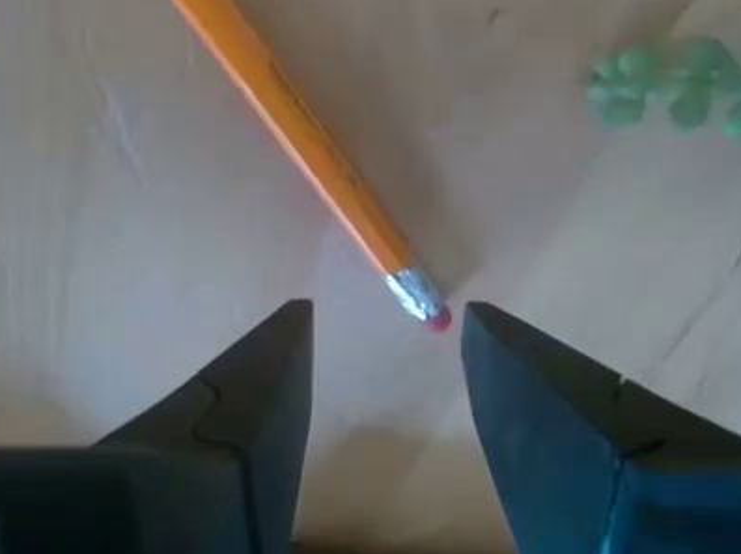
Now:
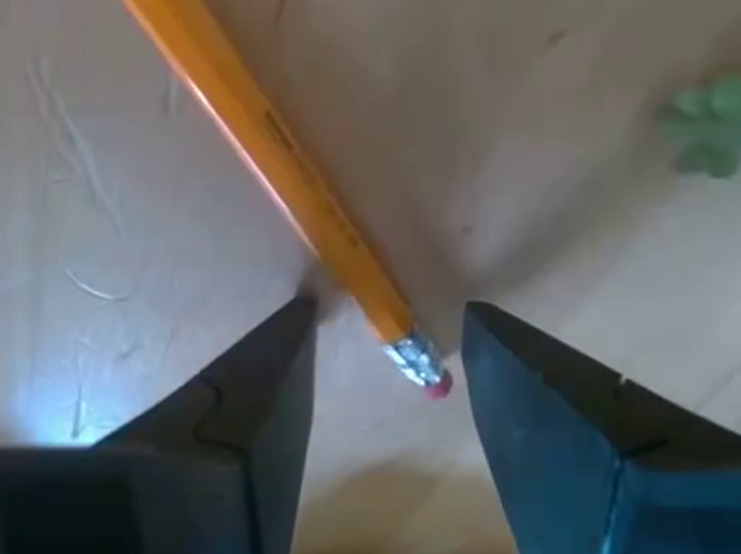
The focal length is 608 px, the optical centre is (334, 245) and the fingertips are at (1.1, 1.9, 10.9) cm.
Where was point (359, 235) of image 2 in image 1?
[356, 174]
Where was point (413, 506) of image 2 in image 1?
[402, 473]
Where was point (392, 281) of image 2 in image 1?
[387, 217]
